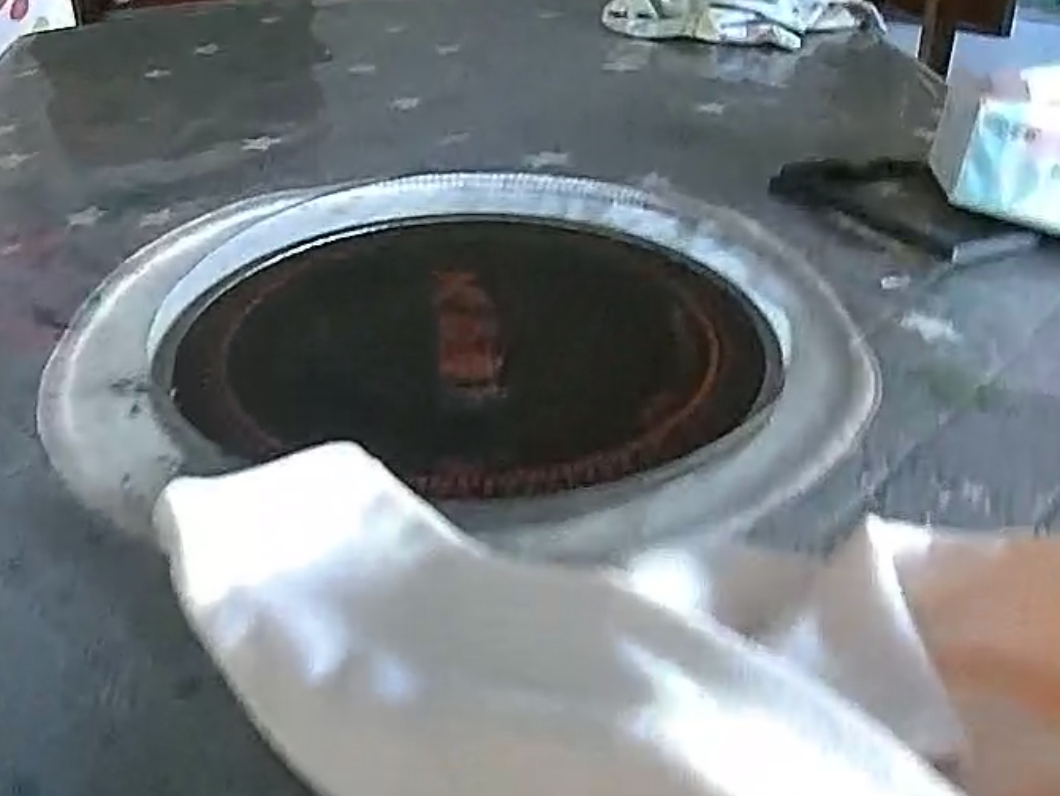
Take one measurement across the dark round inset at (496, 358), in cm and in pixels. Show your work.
Real span ≈ 23.3 cm
Edge pixels: (162, 368), (775, 350)
Span in pixels = √((775 - 162)² + (368 - 350)²) = 613 px
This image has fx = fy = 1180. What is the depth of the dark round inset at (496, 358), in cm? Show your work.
Depth = focal length · real span / span in pixels = 1180 · 23.3 / 613 = 44.9 cm
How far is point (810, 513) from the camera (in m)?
0.360
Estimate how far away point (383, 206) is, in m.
0.535
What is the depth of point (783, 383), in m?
0.426
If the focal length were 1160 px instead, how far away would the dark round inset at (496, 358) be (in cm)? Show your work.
Depth = focal length · real span / span in pixels = 1160 · 23.3 / 613 = 44.1 cm
